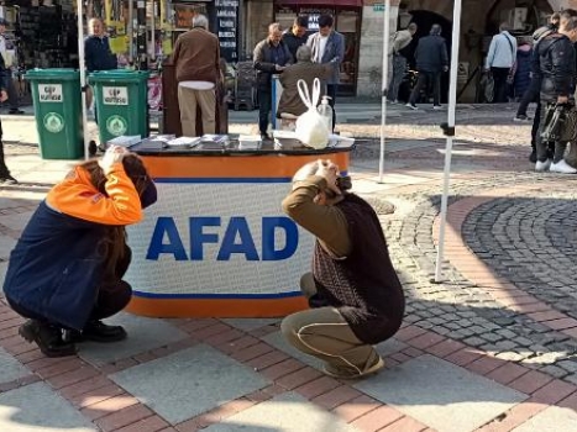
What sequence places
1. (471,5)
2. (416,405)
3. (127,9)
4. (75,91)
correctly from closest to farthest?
(416,405) → (75,91) → (127,9) → (471,5)

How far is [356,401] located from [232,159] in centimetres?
142

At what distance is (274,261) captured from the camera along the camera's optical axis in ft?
13.1

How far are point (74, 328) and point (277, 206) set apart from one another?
123cm

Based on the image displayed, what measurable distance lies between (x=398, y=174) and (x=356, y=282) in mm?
5037

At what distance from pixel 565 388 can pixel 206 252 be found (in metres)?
1.91

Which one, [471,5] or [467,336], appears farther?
[471,5]

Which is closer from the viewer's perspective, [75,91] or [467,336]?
[467,336]

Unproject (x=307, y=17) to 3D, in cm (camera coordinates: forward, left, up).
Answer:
(1641, -42, 450)

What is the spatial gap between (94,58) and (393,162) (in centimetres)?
429

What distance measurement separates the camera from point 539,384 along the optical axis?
11.2ft

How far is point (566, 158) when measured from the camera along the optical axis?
8.79m

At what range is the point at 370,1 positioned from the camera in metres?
16.9

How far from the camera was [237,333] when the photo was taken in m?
3.89

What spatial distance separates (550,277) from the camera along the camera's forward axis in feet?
16.2

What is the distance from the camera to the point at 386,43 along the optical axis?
724 cm

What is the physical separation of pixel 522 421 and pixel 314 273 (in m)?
1.09

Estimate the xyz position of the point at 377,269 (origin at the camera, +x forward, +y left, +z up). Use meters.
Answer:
(3.22, -0.39, -0.24)

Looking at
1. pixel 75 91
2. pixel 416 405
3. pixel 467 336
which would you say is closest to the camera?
pixel 416 405

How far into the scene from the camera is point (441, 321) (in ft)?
13.5

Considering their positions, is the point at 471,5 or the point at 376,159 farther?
the point at 471,5

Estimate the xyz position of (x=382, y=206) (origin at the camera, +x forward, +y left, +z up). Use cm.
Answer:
(661, -85, 8)

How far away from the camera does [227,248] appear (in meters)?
3.95
